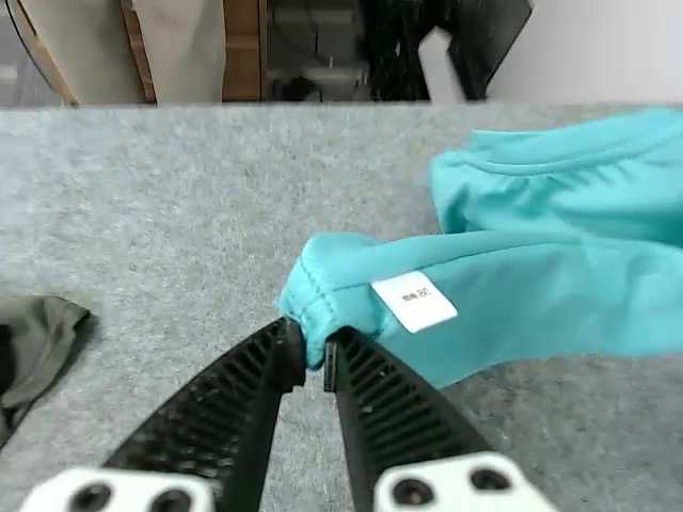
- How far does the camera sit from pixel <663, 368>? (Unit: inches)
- 14.9in.
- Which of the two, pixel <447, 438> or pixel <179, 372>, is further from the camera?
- Pixel <179, 372>.
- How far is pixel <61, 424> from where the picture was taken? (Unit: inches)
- 13.4in.
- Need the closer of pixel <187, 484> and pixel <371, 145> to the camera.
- Pixel <187, 484>.
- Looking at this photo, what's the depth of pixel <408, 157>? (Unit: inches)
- 17.9in.
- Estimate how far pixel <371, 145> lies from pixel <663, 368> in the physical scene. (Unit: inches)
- 11.9in.
